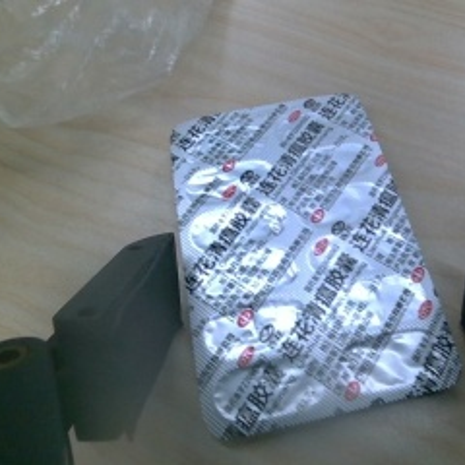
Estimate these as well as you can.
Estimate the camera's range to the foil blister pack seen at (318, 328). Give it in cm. Maybe 9.5 cm.
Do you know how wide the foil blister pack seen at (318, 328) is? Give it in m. Something like 0.057 m.
